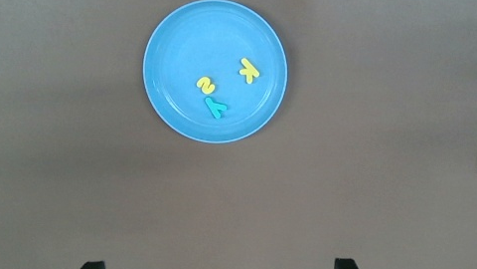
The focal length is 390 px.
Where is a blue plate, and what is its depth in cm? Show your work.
Location: (216, 66)
Endpoints: (143, 71), (286, 71)
Apparent size = 286 - 143 = 143 px
True size ≈ 19.7 cm
Distance = focal length * true size / apparent size = 390 * 19.7 / 143 = 53.7 cm
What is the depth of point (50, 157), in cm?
58.5
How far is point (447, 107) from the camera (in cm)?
57.0
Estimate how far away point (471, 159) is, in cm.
59.2
